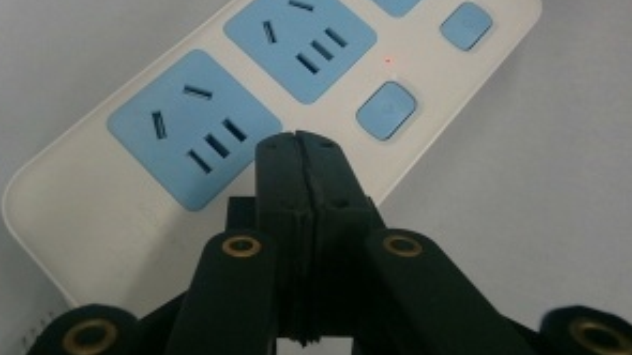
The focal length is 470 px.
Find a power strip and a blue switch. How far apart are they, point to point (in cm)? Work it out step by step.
Power strip: at (352, 50), depth ≈ 13.5 cm
Blue switch: at (470, 22), depth ≈ 14.3 cm
Difference across the image ≈ 4.0 cm
Depth difference = 14.3 - 13.5 = 0.8 cm
Total distance = √(difference across the image² + depth difference²) = √(4.0² + 0.8²) = 4.1 cm
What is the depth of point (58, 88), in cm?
15.2
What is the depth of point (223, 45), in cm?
13.0
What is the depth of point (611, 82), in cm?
17.7
